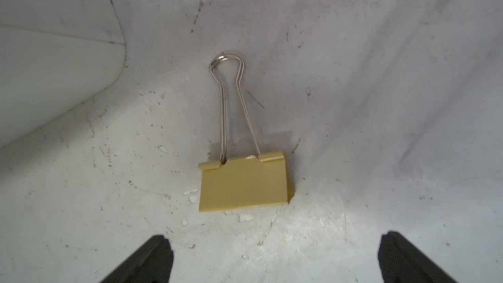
Q1. how far is the pale yellow clip at [247, 181] away from the gripper tips
Give it in meters. A rough figure will do.
A1. 0.04 metres

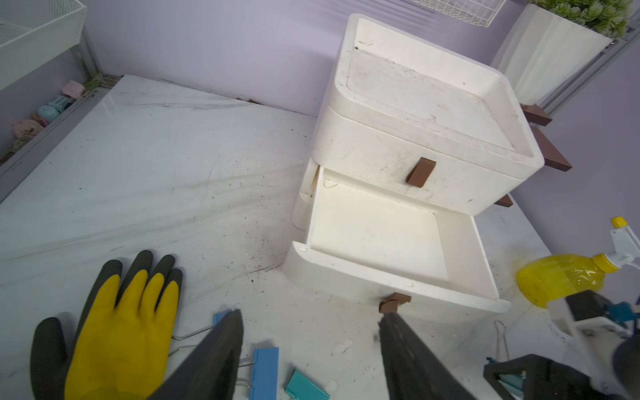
Q2. how far is the yellow-and-black rubber glove at [114, 365] away from the gripper tips
Give it in meters. A rough figure will do.
A2. 0.28 metres

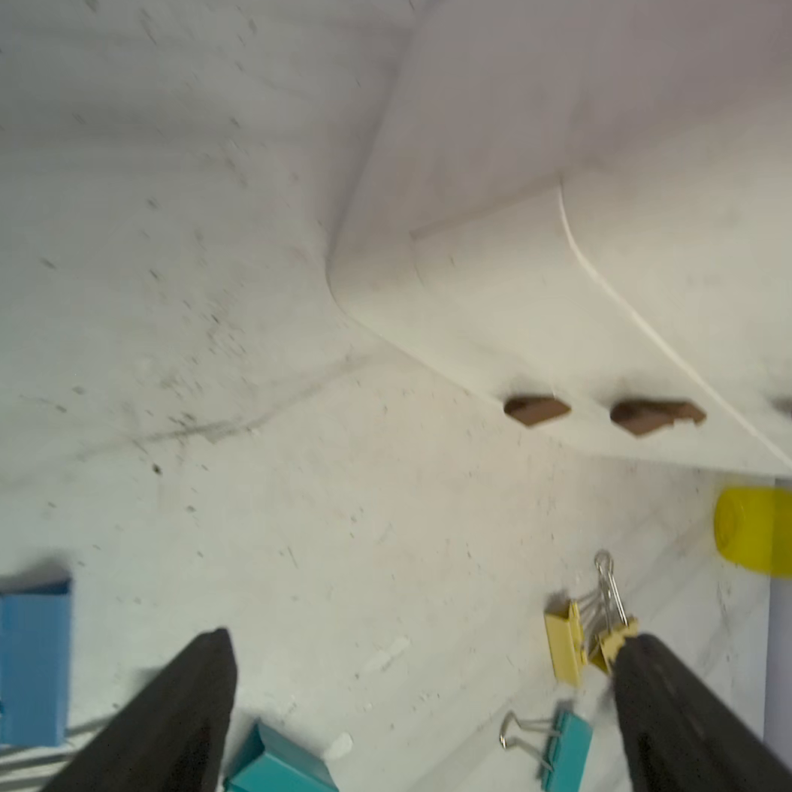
Q3. how far is the brown drawer handle at [637, 415] away from the gripper tips
Give it in meters. A rough figure will do.
A3. 0.19 metres

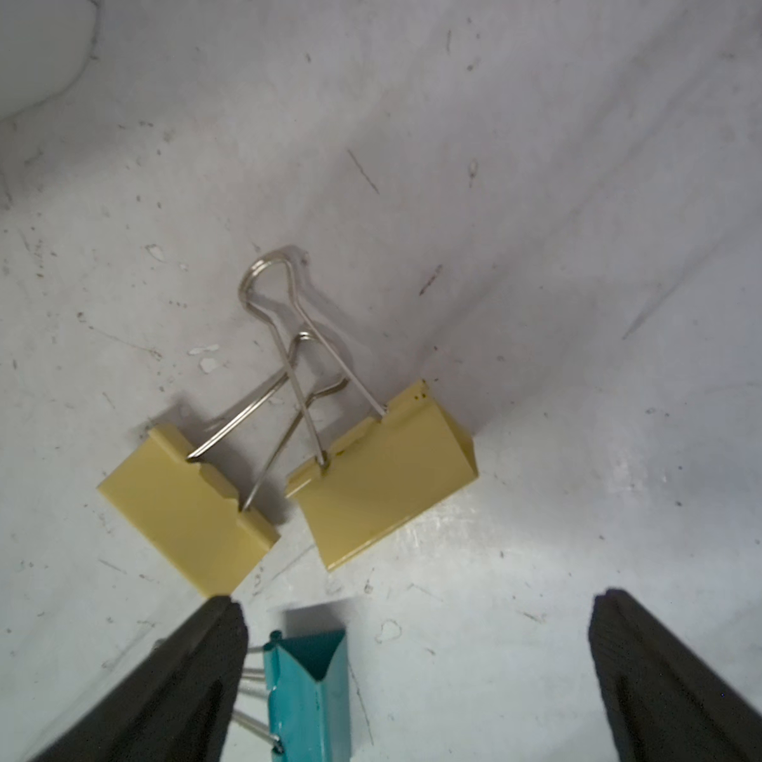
Q4. how far is the teal clip at [303, 662] away from the gripper tips
Give it in meters. A rough figure will do.
A4. 0.06 metres

